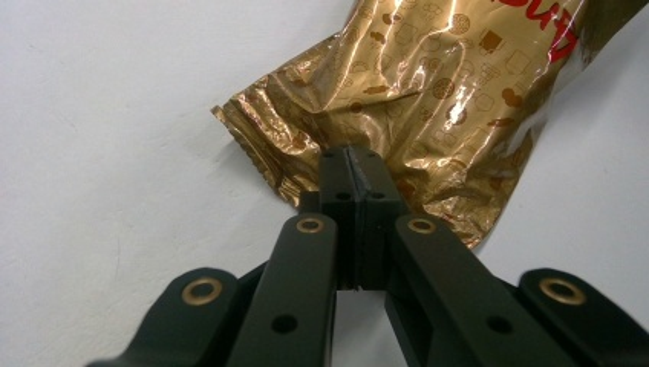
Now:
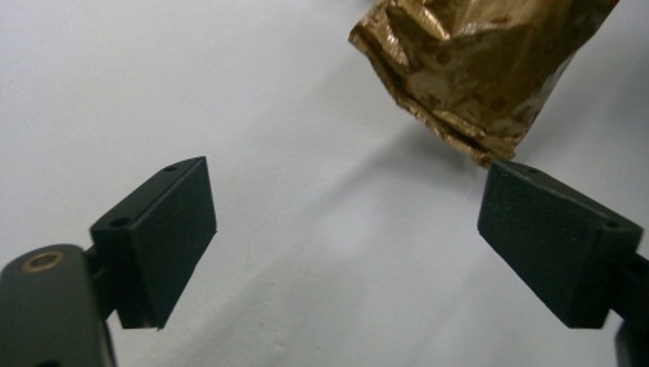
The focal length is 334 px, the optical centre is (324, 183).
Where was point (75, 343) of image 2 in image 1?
on the gripper
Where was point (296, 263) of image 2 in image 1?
[184, 267]
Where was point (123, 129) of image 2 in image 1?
out of view
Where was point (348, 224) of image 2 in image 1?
[256, 203]
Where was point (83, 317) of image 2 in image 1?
on the gripper
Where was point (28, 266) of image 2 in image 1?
on the gripper
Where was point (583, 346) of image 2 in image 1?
hidden
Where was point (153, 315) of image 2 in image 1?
on the gripper
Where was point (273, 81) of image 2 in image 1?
[158, 13]
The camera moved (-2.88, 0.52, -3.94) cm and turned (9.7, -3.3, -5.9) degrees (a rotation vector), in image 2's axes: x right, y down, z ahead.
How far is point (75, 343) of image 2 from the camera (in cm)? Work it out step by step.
Same point in image 1: it moves with the camera, so can't triangulate
Depth by eye ≈ 4.8 cm
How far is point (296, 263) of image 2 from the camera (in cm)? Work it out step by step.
Same point in image 1: (184, 267)
Lens distortion: small
Corrected for the turn = (184, 267) rotated by (-9.7, 3.3, 5.9) degrees = (188, 313)
Shift in x = 188 − 296 = -108 px
Pixels from centre = 188 − 324 = -136 px
Depth = (focal length × move right − pixels from centre × move ahead) ÷ shift = (334 × (-2.88) − (-136) × (-3.94)) ÷ (-108) = (-961.92 − 535.84) ÷ (-108) = -1497.76 ÷ (-108) = 13.9 cm
